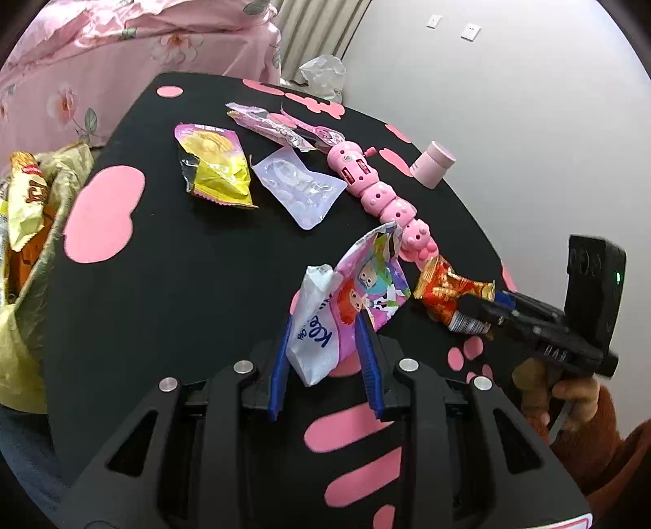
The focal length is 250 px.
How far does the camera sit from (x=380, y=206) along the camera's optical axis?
0.225 m

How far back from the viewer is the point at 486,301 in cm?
16.7

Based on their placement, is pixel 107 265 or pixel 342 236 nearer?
pixel 107 265

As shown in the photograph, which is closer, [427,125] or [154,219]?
[154,219]

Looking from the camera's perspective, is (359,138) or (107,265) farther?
(359,138)

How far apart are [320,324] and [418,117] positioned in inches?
47.48

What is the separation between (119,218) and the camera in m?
0.121

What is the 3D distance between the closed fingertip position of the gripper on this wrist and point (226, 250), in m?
0.073

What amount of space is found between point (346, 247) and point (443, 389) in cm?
14.0

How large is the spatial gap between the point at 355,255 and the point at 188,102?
0.935 feet

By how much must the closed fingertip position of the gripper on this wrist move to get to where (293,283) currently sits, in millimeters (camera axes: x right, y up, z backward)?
(-18, 20, -24)

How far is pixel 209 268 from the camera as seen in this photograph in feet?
0.442

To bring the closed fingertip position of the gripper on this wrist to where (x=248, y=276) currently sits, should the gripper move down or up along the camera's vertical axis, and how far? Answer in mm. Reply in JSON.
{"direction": "up", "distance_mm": 25}

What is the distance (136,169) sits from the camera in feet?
0.481

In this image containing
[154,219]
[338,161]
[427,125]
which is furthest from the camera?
[427,125]

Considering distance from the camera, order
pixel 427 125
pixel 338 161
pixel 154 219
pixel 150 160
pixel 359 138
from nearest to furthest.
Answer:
pixel 154 219 < pixel 150 160 < pixel 338 161 < pixel 359 138 < pixel 427 125

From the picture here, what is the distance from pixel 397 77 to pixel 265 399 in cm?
153.0

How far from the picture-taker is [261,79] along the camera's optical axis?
17.61 inches

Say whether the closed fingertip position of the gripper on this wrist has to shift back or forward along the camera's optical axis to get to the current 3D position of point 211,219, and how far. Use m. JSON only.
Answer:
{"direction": "forward", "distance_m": 0.024}

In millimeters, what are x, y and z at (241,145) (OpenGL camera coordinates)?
(-79, 112, -218)

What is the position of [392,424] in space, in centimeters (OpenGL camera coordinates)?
(4.2, -10.0, -12.4)

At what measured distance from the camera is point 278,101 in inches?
12.89

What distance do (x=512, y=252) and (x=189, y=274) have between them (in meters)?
0.831

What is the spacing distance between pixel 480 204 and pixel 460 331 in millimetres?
740

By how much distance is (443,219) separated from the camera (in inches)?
12.87

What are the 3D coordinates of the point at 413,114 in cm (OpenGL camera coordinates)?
(44.1, 70.6, -100.5)

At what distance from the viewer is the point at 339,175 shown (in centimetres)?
24.5
